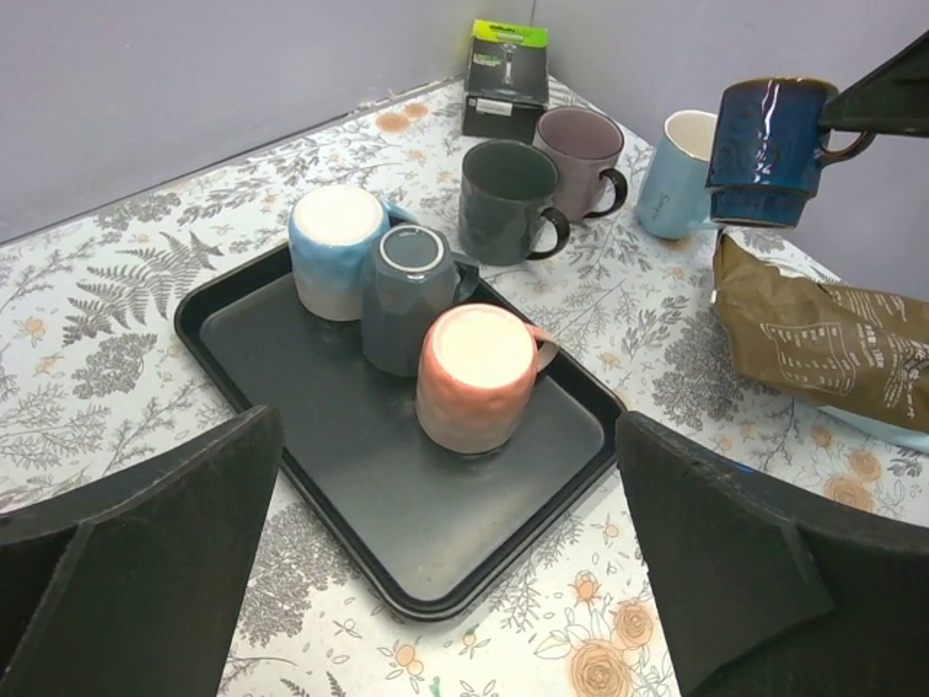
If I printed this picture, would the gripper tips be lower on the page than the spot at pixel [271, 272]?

Yes

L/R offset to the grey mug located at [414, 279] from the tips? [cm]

Left 2.7 centimetres

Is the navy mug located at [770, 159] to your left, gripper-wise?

No

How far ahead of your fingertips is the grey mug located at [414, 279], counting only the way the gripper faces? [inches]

8.5 inches

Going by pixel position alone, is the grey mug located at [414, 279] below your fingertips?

No

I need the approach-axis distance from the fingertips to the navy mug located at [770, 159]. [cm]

21.5 centimetres

